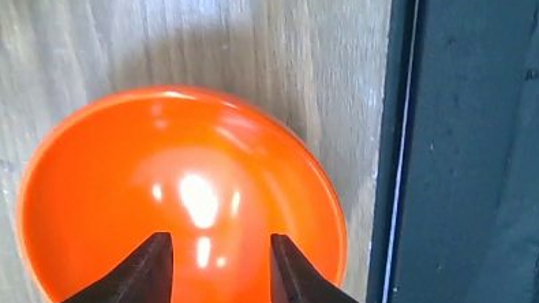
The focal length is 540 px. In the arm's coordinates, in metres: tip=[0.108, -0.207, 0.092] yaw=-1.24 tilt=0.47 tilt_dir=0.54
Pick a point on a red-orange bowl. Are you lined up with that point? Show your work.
Red-orange bowl: at (186, 163)
Where the gripper would land: (243, 163)
Gap right in the picture ~ -0.022 m
Gap up in the picture ~ -0.001 m
Picture right, in the arm's axes = (cos(yaw), sin(yaw)) = (cos(-1.24), sin(-1.24)) = (0.325, -0.946)
Picture up, in the arm's axes = (-sin(yaw), cos(yaw)) = (0.946, 0.325)
Move = gap right * picture right + gap up * picture up = -0.022 * (0.325, -0.946) + (-0.001) * (0.946, 0.325) = (-0.008, 0.020) m
Goal = tip + move = (0.108, -0.207) + (-0.008, 0.020) = (0.100, -0.187) m
Distance to move = sqrt((-0.008)**2 + 0.020**2) = 0.022 m
Lined up (within 0.02 m)? 0.022 >= 0.02, so no
